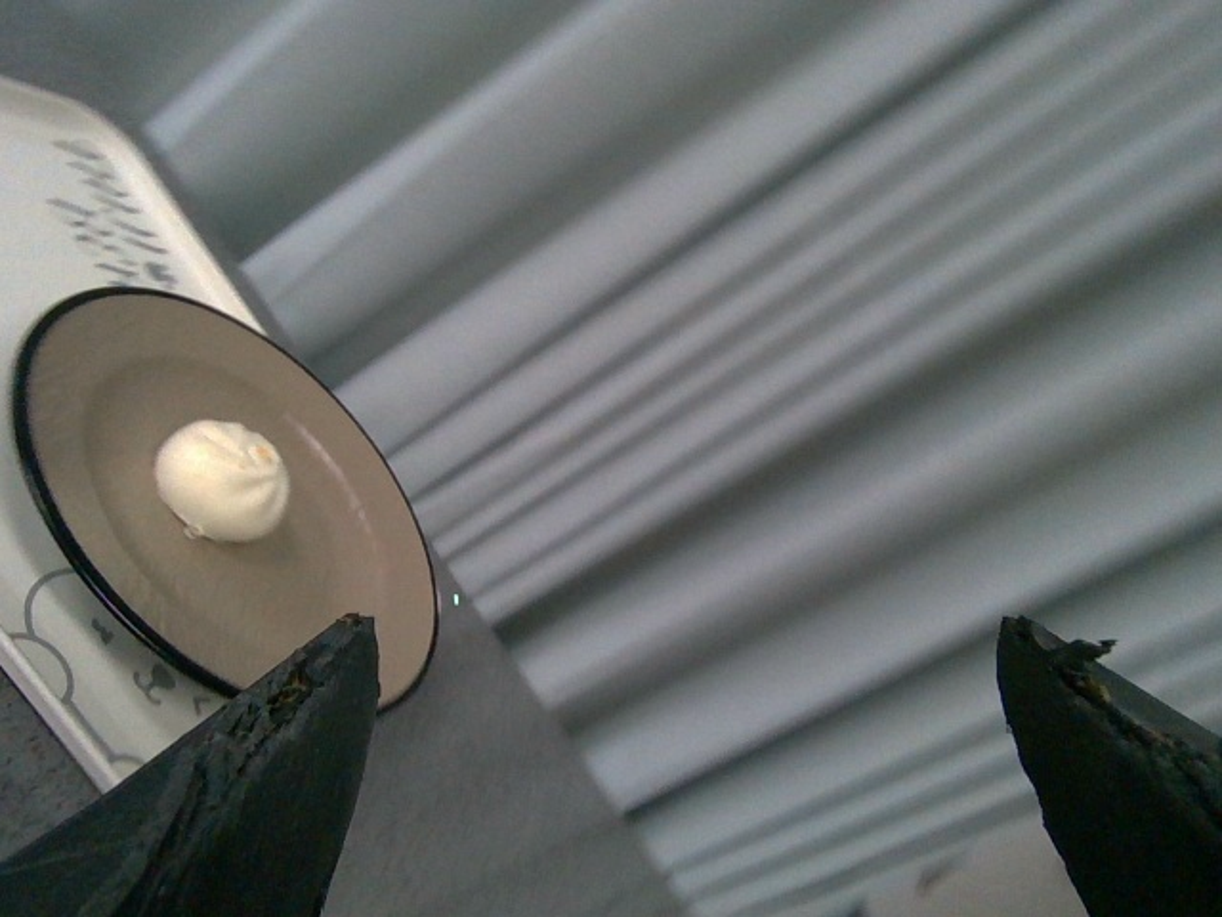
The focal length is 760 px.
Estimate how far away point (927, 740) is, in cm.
55.5
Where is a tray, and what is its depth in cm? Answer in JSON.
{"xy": [60, 211], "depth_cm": 41.7}
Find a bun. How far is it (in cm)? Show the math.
Pixel: (220, 480)
Edges: (222, 423), (222, 541)
Apparent size = 541 - 423 = 118 px
True size ≈ 5.2 cm
Distance = focal length · true size / apparent size = 760 · 5.2 / 118 = 33.5 cm
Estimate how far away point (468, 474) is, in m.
0.565
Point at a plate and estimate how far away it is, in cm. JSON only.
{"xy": [115, 383], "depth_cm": 31.6}
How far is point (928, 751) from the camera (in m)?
0.556
